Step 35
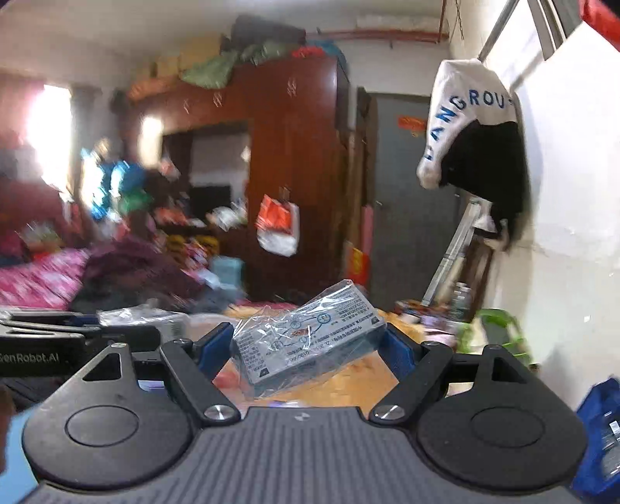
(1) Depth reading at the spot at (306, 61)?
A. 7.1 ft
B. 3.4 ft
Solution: A
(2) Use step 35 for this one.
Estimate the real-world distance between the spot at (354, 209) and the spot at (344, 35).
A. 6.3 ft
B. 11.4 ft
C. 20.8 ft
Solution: A
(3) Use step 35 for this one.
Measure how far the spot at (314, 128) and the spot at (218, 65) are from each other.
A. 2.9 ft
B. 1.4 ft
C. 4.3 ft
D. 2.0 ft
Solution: C
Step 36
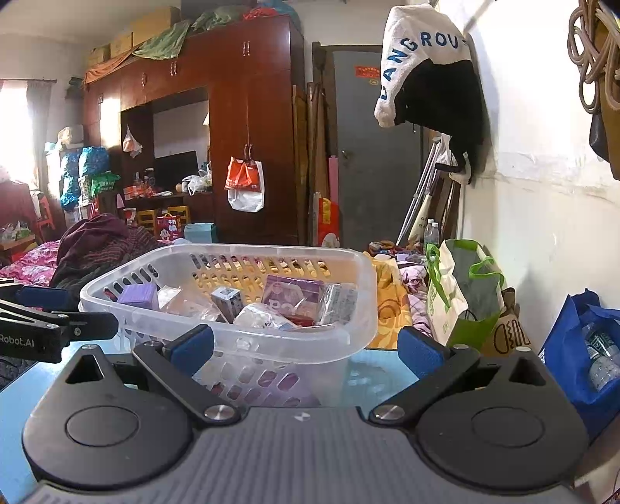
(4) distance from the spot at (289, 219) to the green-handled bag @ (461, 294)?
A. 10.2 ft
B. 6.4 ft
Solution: B
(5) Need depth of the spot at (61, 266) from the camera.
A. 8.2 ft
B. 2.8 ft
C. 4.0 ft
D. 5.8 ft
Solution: B
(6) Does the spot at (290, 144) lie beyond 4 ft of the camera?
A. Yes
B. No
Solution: A
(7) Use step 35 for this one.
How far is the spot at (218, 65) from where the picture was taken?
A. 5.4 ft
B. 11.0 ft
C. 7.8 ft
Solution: C
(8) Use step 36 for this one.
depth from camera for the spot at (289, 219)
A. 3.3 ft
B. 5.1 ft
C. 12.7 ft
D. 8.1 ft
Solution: D
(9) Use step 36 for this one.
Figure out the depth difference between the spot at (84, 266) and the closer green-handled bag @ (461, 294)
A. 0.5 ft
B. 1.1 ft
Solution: B
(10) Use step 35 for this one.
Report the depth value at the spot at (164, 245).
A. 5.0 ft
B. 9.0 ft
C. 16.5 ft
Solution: B
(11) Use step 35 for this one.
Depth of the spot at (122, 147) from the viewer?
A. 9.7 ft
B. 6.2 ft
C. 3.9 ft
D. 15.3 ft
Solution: A
